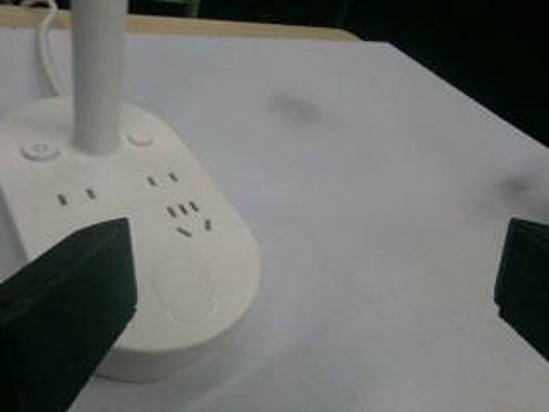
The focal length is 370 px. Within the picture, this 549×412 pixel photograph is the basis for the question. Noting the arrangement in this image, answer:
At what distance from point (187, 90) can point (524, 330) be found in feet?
1.067

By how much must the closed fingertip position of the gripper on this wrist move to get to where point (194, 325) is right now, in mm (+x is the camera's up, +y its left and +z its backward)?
(-42, 45, -42)

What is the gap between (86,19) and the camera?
6.20 inches

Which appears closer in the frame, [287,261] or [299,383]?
[299,383]

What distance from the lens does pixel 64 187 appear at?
7.12 inches

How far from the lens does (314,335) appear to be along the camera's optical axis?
20.7 centimetres

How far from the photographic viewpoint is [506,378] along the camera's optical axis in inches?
8.95

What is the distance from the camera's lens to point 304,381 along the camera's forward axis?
18.6 cm

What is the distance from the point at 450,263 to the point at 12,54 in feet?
1.256

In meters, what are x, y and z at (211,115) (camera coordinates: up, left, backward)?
(0.079, 0.055, -0.326)

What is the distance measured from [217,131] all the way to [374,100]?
0.800 feet

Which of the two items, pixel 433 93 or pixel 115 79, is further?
pixel 433 93

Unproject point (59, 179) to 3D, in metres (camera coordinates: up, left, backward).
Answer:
(0.013, 0.105, -0.183)

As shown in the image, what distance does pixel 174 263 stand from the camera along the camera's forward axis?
0.565 feet

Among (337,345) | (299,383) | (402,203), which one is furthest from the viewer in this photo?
(402,203)

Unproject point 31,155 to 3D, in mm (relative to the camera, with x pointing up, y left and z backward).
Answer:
(25, 121, -186)

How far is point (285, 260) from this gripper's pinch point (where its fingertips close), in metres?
0.128

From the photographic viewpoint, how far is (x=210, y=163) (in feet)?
0.922

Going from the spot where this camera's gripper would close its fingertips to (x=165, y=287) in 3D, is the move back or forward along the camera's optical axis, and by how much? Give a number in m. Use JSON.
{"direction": "forward", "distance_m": 0.049}

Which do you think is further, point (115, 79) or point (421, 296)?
point (421, 296)

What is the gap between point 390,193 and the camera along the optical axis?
1.092 feet

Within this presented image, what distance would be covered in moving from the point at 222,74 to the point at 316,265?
0.239 meters

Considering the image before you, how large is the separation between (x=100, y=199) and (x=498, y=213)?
36.3cm

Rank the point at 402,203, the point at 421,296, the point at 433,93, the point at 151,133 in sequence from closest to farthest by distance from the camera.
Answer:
the point at 151,133, the point at 421,296, the point at 402,203, the point at 433,93

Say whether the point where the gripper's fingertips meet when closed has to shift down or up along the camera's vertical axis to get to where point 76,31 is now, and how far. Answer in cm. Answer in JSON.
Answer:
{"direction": "up", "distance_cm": 8.4}

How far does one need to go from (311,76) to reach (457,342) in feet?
1.104

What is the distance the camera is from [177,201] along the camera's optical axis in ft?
0.649
